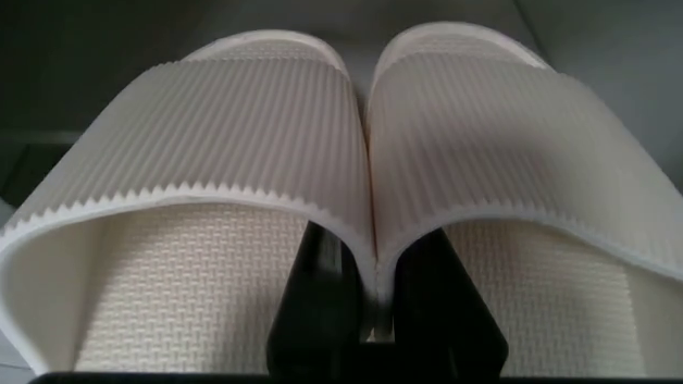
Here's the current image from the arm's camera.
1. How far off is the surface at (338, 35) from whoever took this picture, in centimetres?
It's 31.7 centimetres away.
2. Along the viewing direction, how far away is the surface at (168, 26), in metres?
It's about 0.301 metres away.
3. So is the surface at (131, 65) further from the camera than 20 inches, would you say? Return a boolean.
false
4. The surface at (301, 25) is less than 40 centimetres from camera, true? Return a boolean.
true
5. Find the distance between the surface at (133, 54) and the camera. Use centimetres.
Around 28.6 centimetres.
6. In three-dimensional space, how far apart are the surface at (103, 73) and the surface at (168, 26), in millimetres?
The distance is about 71 millimetres.
